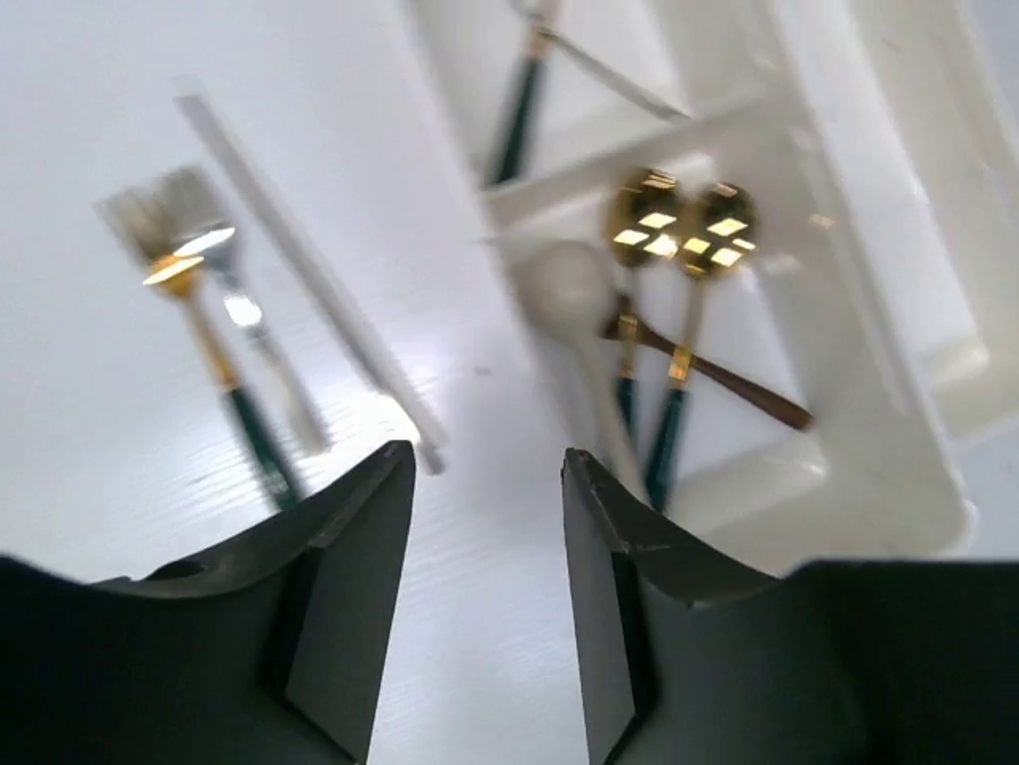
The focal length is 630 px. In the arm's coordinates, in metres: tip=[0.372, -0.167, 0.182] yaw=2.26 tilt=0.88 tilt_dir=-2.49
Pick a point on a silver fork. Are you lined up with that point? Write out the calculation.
Silver fork: at (207, 235)
Going straight down, the gripper lands at: (481, 420)
Error right in the image ≈ -0.141 m
Error up in the image ≈ 0.094 m
Image right, in the arm's axes = (cos(yaw), sin(yaw)) = (cos(2.26), sin(2.26)) = (-0.636, 0.772)
Image up, in the arm's axes = (-sin(yaw), cos(yaw)) = (-0.772, -0.636)
Move = error right × image right + error up × image up = -0.141 × (-0.636, 0.772) + 0.094 × (-0.772, -0.636) = (0.017, -0.169) m
Target = tip + move = (0.372, -0.167) + (0.017, -0.169) = (0.389, -0.336) m
Length of the move = √(0.017² + (-0.169)²) = 0.170 m
Lined up (within 0.02 m)? 0.170 ≥ 0.02, so no
